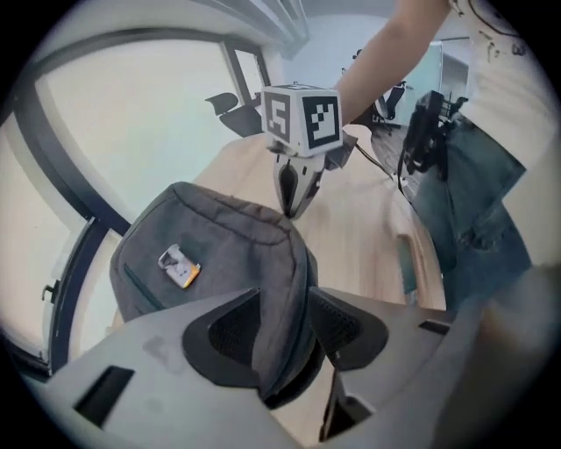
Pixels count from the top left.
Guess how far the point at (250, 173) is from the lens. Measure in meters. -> 0.399
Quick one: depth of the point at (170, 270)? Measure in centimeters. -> 16.3
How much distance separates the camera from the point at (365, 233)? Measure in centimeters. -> 19.7
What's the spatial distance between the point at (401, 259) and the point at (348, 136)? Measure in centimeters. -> 21.2
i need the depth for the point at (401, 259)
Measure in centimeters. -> 15.7
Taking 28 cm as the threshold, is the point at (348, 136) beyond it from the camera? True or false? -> False.
